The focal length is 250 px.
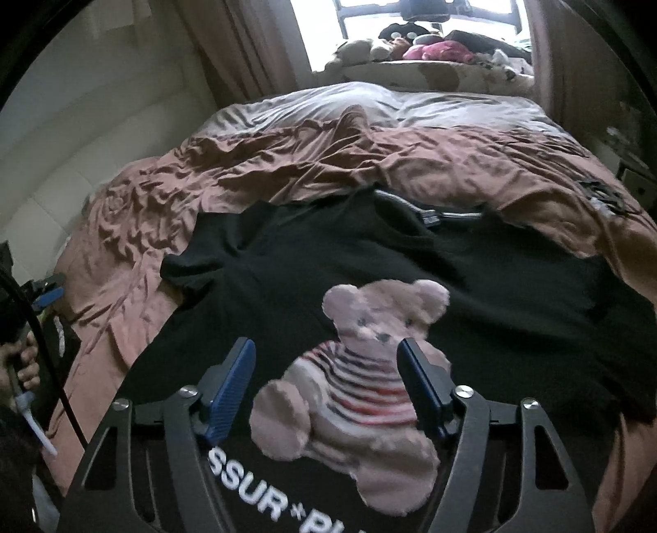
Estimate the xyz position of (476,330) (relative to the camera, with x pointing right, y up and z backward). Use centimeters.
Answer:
(15.8, -5.2, -23.7)

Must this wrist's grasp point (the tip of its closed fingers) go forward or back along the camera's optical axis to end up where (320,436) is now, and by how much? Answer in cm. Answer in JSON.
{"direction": "forward", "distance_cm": 7.7}

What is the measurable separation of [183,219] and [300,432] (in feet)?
1.71

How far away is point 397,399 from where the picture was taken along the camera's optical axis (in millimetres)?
216

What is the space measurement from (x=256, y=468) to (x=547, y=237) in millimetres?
462

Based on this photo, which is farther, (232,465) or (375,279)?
(375,279)

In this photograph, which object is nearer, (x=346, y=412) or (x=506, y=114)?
(x=346, y=412)

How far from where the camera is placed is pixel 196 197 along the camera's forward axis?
1.877 ft

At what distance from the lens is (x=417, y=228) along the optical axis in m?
0.34

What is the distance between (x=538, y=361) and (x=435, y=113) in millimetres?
796

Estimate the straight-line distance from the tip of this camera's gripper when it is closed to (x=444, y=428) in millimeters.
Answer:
75

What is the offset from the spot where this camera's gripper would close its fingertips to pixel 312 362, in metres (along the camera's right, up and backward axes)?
(-0.015, -0.047, -0.129)

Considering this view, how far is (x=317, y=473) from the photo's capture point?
18.1cm

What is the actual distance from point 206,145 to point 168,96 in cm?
67.2

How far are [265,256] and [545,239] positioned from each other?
423mm

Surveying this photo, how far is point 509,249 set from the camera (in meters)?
0.29

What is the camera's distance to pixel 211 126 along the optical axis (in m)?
0.85

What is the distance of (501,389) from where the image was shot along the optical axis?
188mm

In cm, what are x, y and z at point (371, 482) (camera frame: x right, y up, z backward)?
(3.8, -16.8, -16.7)

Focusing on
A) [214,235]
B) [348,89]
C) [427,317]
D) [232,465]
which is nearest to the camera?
[232,465]

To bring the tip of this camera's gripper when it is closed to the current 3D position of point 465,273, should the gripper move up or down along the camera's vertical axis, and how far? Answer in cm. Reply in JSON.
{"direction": "up", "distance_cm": 4.5}

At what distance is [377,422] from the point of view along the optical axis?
20.5 cm

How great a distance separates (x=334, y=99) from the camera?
719 mm

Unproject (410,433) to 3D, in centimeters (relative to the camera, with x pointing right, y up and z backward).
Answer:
(7.3, -13.2, -18.9)

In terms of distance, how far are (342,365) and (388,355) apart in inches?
1.82

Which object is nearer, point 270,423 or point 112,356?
point 270,423

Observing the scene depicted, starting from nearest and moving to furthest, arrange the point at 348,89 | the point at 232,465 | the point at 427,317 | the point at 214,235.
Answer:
the point at 232,465 < the point at 427,317 < the point at 214,235 < the point at 348,89
